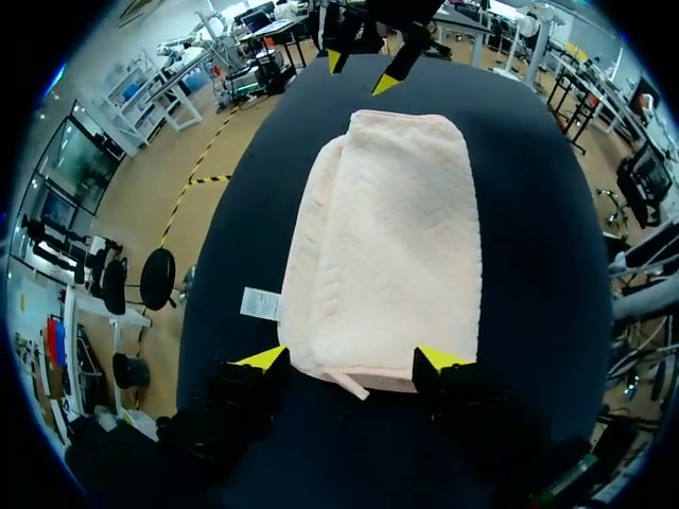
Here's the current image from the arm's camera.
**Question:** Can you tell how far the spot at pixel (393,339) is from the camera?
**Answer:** approximately 0.189 m

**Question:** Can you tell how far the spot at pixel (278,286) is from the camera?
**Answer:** approximately 0.248 m

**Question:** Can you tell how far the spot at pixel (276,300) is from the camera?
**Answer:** approximately 0.232 m

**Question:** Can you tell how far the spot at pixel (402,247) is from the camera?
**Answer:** approximately 0.224 m

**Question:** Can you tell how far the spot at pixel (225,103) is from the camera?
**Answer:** approximately 1.649 m

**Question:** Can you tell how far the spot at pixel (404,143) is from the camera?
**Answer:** approximately 0.256 m

